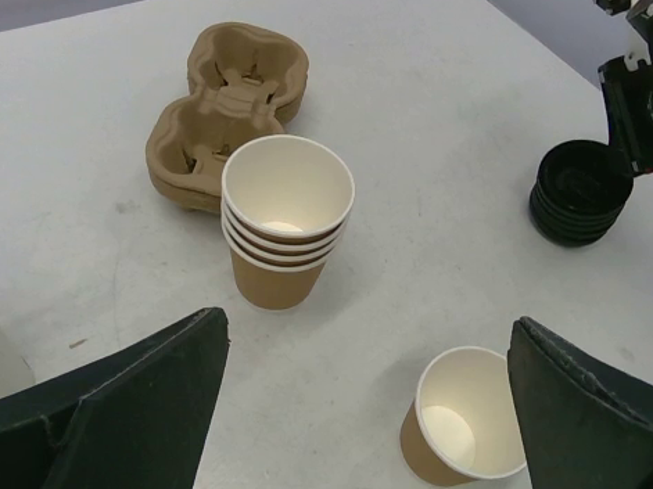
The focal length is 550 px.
the kraft cup seen at (459,437) approach depth from the gripper tips (cm) ... 8.6
left/right shift for the kraft cup seen at (459,437) (cm; count right as positive) ... 6.4
